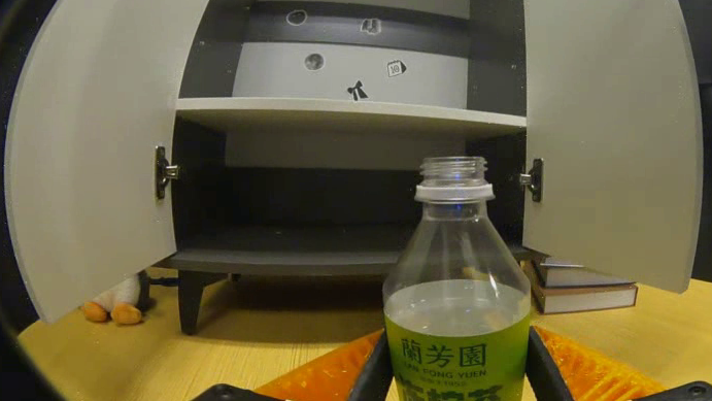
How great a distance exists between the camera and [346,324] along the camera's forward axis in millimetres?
450

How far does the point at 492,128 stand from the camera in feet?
1.336

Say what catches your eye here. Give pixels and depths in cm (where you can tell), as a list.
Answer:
- clear bottle (456,327)
- small plush toy (113,302)
- wooden table (710,327): 22.9 cm

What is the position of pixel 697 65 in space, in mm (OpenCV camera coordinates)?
(1082, -532, 553)

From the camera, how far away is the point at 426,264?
0.113 meters

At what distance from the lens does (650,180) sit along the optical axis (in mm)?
192

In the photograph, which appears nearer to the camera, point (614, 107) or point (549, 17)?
point (614, 107)

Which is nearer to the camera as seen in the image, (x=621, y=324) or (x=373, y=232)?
(x=621, y=324)

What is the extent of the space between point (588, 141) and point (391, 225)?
378 millimetres

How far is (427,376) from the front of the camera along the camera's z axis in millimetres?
103

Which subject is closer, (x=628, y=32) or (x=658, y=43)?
(x=658, y=43)

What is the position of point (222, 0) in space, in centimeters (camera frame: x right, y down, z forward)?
(-23.0, -31.5, 37.5)

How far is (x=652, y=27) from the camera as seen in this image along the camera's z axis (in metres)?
0.161

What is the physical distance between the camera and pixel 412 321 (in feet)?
0.349

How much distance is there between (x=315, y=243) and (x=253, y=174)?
0.698 feet

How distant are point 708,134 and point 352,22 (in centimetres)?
112.3

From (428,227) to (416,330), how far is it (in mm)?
43

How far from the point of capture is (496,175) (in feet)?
1.546
